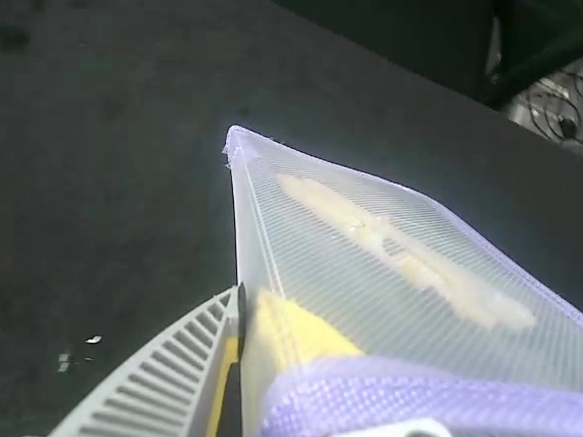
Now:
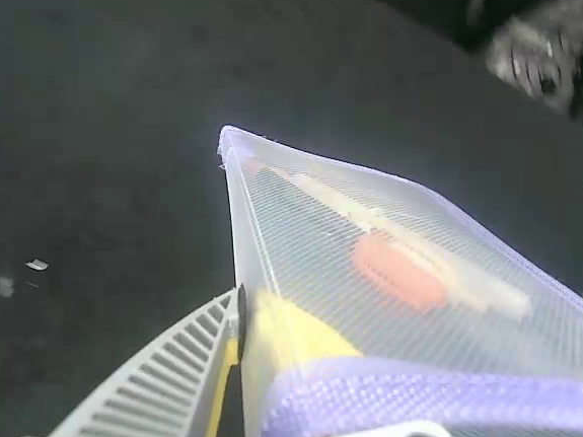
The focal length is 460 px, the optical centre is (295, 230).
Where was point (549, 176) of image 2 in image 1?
out of view
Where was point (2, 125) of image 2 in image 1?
[59, 203]
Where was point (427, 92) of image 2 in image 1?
[461, 150]
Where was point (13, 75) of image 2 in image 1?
[69, 156]
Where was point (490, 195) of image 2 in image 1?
[534, 247]
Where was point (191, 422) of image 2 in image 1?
on the gripper
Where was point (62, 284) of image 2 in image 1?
[115, 356]
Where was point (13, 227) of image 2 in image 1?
[69, 301]
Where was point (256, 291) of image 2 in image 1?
moved
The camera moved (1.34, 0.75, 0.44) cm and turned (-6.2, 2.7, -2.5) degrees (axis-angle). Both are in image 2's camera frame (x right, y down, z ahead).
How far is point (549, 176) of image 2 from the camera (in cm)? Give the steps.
Same point in image 1: out of view, so can't triangulate
Depth: about 31.9 cm
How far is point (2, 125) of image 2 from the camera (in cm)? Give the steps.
Same point in image 1: (59, 203)
Lens distortion: small
Without the rotation = (59, 203) rotated by (6.2, -2.7, 2.5) degrees = (30, 140)
Parallax in x = 30 - 2 = 28 px
Pixels from centre = 30 - 295 = -265 px
Depth = (focal length * move right - pixels from centre * move ahead) / parallax = (460 * 1.34 - (-265) * 0.44) / 28 = (616.4 - (-116.6)) / 28 = 733 / 28 = 26.2 cm
